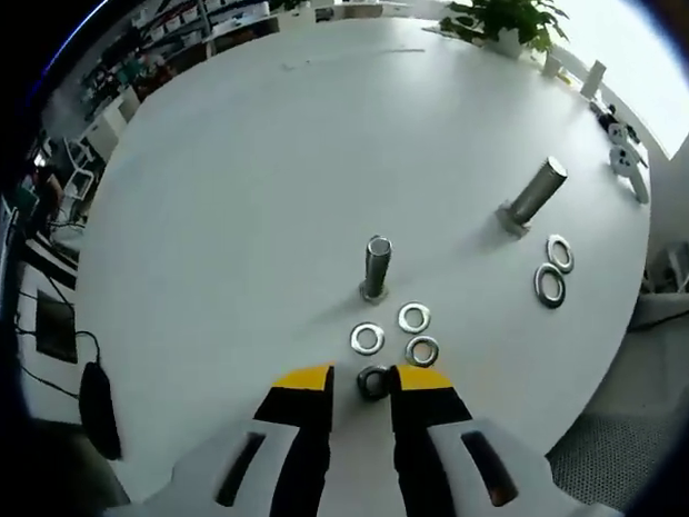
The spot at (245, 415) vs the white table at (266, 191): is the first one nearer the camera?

yes

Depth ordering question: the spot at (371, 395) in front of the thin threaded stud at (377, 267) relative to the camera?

no

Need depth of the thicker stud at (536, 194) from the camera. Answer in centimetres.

12 cm

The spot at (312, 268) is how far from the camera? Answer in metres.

0.15 m

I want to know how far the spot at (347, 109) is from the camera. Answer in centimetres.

22 cm

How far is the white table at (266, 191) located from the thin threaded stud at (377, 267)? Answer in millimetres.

128 mm

